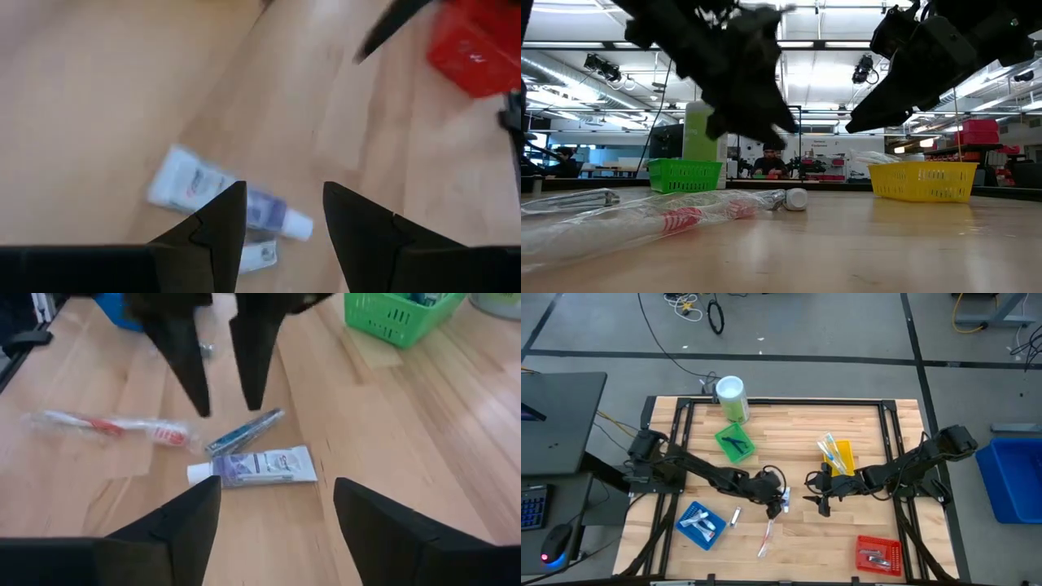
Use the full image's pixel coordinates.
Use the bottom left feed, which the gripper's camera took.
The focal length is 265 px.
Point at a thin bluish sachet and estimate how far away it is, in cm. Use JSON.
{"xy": [244, 431], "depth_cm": 24.0}
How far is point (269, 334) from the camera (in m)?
0.167
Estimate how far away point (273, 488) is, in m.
0.213
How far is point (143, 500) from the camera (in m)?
0.213
